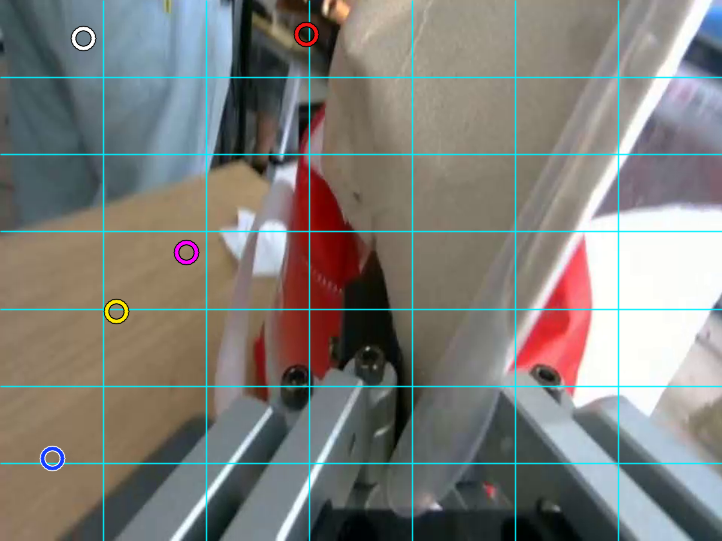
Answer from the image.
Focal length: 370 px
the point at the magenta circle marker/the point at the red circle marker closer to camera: The point at the magenta circle marker.
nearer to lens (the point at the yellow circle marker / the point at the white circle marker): The point at the yellow circle marker.
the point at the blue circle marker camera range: 25 cm.
